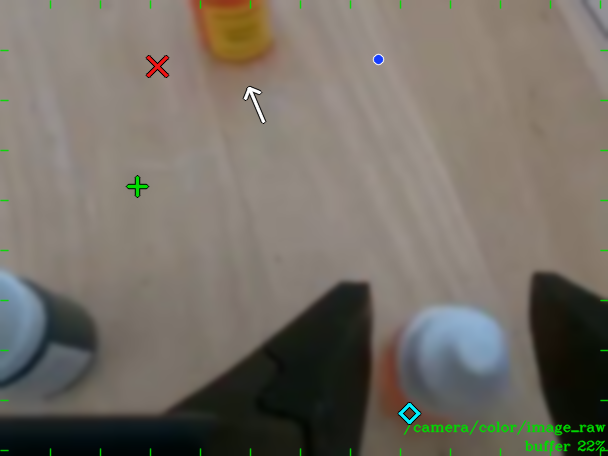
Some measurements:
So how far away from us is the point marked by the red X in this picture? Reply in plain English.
The point marked by the red X sits about 144 millimeters away.

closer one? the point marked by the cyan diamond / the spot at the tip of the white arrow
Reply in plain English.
The point marked by the cyan diamond is nearer the lens.

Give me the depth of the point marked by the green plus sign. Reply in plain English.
135 millimeters, roughly.

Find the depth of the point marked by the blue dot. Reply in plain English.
Its depth is about 144 millimeters.

